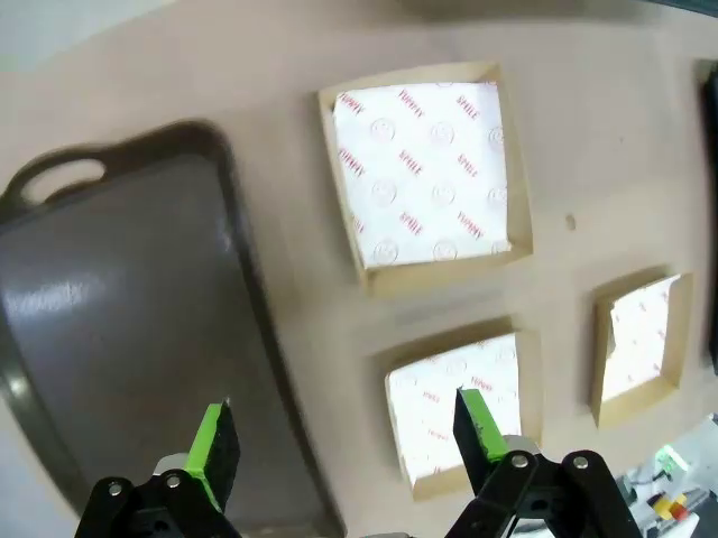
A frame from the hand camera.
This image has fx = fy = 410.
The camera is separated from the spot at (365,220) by 11.5 in.
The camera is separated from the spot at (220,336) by 11.7 in.
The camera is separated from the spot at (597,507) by 2.9 in.
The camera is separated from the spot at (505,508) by 3.1 in.
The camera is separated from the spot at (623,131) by 11.7 in.
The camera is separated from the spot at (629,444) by 15.5 in.
